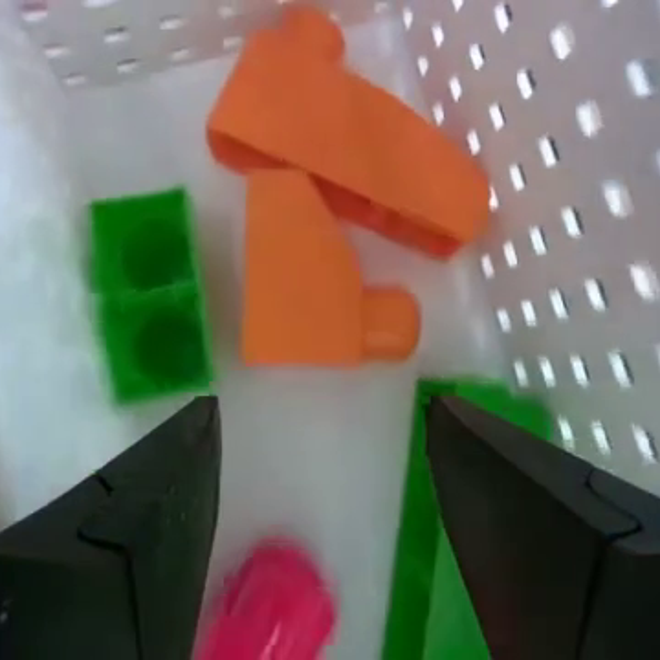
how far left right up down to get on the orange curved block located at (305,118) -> 0.003m to the left and 0.051m up.
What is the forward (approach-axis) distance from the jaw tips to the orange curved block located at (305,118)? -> Approx. 0.114m.
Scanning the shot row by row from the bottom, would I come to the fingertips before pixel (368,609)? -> No.
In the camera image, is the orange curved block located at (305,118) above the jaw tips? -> Yes.
